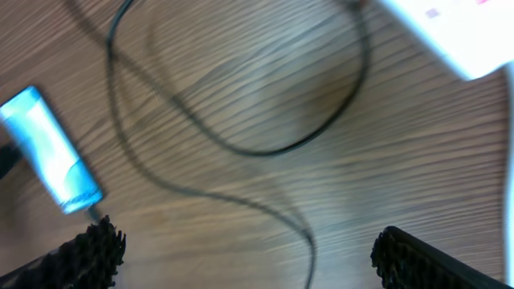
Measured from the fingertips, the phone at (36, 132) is 35.7 centimetres away.
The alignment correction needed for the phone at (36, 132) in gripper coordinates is 27.3 centimetres to the left and 4.9 centimetres down.
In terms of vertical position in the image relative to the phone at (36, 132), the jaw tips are further down.
